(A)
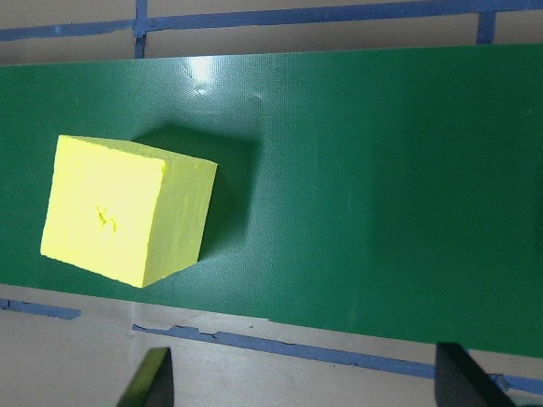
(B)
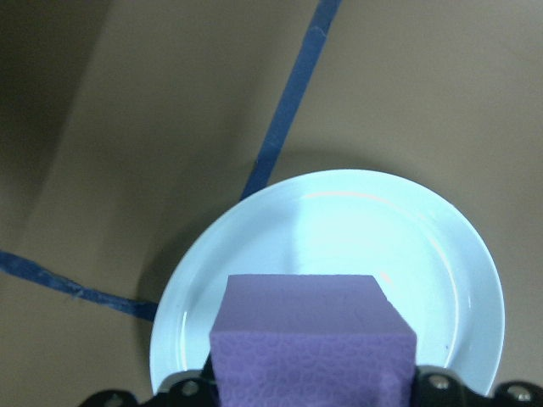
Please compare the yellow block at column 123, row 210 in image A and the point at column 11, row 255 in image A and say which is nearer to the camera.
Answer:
yellow block at column 123, row 210 in image A
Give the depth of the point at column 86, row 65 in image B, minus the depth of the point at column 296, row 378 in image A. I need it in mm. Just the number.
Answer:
-140
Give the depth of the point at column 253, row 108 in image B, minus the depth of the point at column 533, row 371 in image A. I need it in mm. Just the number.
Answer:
-78
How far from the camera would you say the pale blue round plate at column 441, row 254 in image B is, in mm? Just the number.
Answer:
225
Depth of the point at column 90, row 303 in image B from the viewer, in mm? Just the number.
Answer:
202
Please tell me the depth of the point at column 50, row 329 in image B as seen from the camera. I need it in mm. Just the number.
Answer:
201
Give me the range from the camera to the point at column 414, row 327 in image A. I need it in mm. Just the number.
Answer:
225
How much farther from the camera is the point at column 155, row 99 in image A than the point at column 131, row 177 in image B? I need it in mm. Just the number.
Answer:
60
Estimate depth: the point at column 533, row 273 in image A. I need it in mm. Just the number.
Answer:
210
